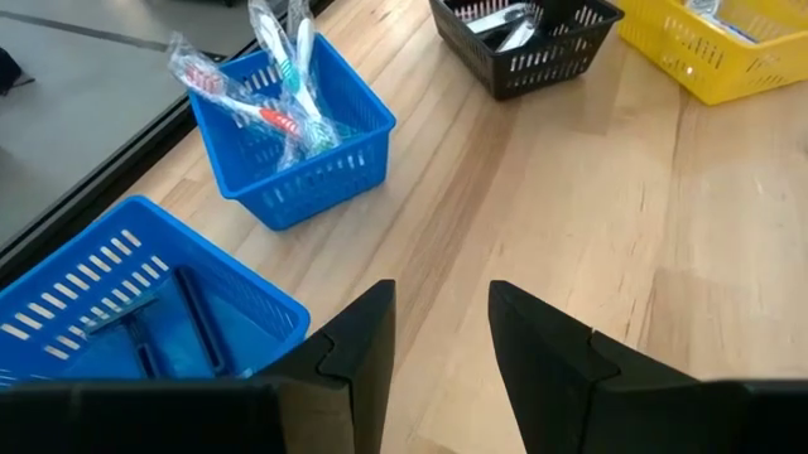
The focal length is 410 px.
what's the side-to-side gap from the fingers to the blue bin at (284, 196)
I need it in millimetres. Estimate: 88 mm left.
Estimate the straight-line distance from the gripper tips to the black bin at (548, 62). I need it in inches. About 11.0 in from the black bin at (548, 62).
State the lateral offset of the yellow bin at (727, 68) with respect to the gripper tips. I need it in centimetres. Best guess: 20.9 cm right.
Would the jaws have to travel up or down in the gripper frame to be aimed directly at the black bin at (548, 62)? It's up in the gripper's frame.
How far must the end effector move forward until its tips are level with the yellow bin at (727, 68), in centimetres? Estimated 20.3 cm.
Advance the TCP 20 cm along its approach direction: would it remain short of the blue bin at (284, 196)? No.
